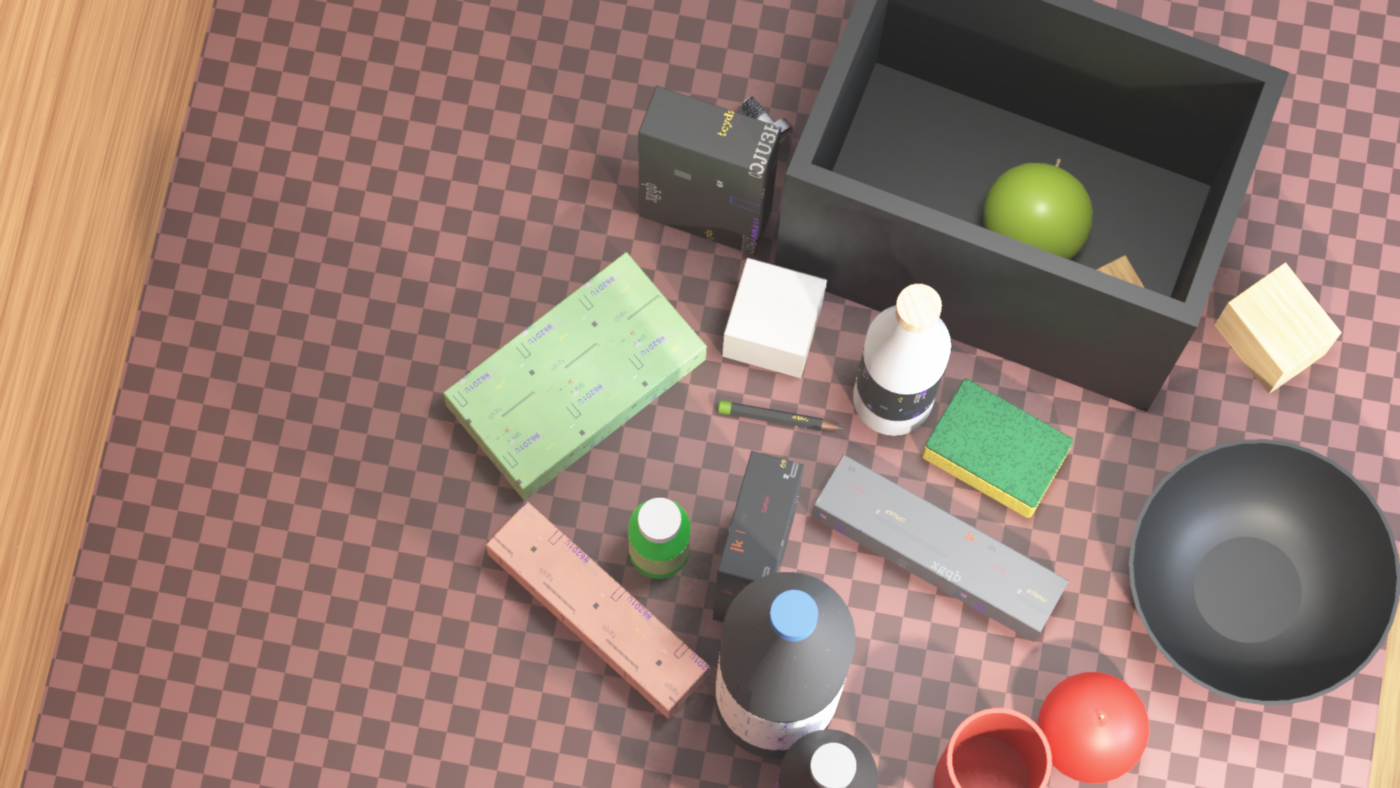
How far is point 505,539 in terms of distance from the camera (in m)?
2.242

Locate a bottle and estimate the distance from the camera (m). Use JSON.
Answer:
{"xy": [902, 363], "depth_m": 2.151}

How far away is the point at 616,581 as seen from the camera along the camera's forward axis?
89.40 inches

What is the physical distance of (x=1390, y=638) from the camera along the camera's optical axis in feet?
9.521

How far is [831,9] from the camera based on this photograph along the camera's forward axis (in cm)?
239.5

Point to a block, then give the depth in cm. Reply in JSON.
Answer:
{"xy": [773, 317], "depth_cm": 226.3}

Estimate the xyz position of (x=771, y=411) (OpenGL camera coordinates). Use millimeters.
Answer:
(53, -13, -2298)

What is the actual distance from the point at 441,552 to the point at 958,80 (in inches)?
20.95

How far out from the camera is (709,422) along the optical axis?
2.304m

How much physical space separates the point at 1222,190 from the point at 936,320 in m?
0.240

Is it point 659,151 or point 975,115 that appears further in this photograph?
point 975,115

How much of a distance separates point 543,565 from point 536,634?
57mm

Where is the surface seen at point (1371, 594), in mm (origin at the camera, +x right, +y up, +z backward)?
(487, -145, -2237)

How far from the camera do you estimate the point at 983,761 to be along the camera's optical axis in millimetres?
2235

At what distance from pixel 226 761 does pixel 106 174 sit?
0.433 metres

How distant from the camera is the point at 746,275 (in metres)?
2.272

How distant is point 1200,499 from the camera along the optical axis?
2269 mm
